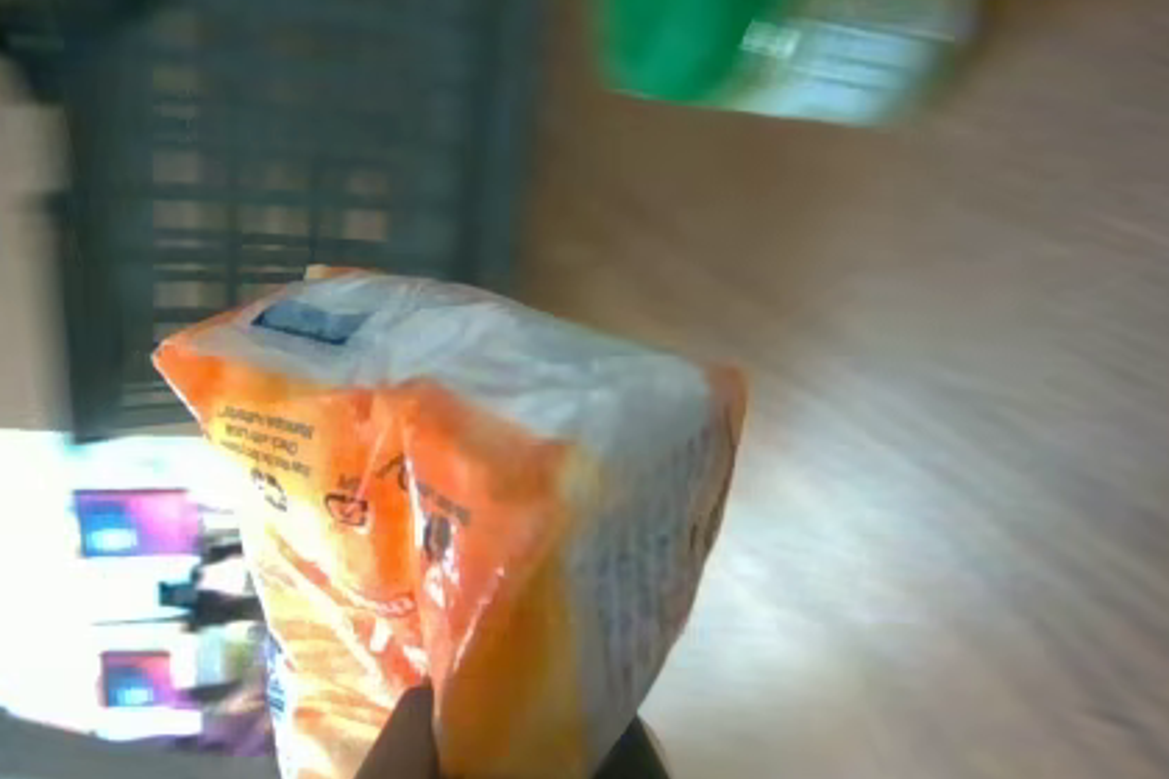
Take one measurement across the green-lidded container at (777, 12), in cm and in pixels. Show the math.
True span ~ 10.7 cm
Edges: (599, 18), (975, 18)
Apparent span = 975 - 599 = 376 px
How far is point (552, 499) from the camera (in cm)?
6.8
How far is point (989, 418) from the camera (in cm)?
24.8
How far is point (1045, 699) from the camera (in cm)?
23.1
